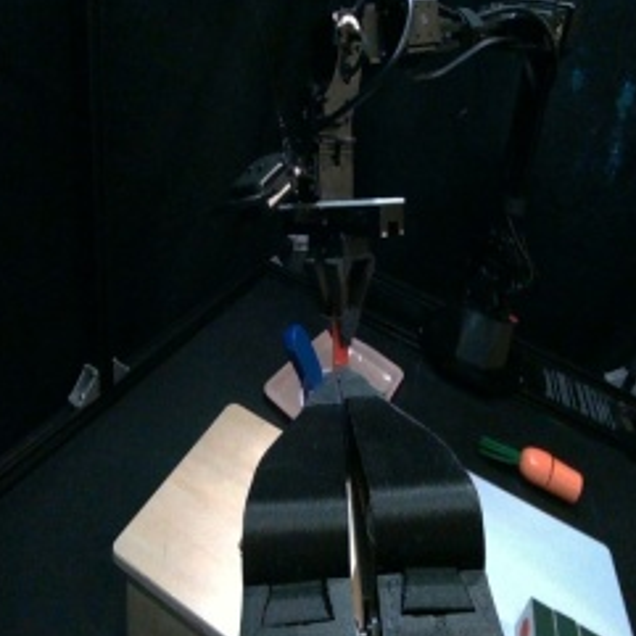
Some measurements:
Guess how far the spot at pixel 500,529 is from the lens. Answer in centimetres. ~7.4 centimetres.
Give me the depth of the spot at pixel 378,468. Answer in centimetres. ~9.3 centimetres.
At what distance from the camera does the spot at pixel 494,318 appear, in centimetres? ~66.7 centimetres.
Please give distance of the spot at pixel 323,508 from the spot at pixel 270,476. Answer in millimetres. ~14 millimetres.
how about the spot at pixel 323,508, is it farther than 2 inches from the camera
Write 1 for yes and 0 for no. 1
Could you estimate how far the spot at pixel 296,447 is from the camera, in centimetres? ~9.3 centimetres.
